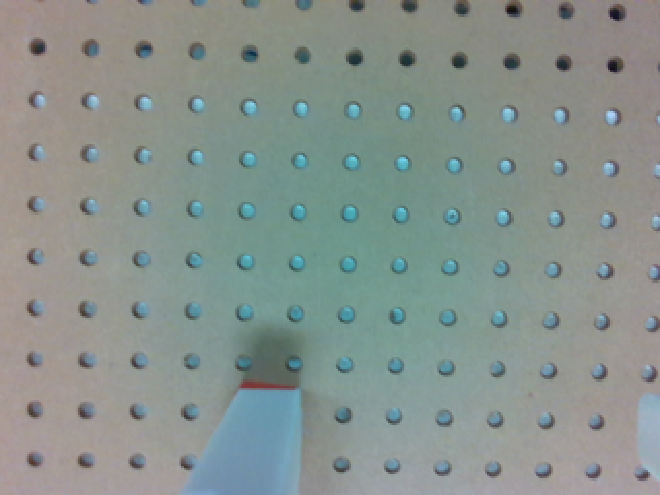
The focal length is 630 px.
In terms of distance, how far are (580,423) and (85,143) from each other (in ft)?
0.907

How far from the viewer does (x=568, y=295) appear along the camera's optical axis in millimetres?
310

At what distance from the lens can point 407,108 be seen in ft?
1.013

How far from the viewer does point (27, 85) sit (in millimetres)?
305

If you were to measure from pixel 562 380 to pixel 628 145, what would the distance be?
0.118 meters

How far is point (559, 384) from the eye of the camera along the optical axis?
0.312 metres

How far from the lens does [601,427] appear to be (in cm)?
31.4

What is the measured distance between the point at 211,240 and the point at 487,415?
0.161 meters

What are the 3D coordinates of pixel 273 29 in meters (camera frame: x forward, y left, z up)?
(0.305, 0.028, 0.104)

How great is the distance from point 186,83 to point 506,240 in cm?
17.2

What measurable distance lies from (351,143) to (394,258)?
0.197ft

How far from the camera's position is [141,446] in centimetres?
31.3

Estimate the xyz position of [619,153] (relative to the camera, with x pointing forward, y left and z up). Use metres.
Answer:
(0.308, -0.139, 0.045)

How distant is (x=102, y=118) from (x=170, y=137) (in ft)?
0.110

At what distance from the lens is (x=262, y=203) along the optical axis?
1.009 feet

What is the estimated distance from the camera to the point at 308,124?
30.6 cm

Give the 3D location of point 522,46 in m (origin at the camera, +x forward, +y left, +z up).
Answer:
(0.306, -0.092, 0.096)

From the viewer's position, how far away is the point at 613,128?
30.7 centimetres
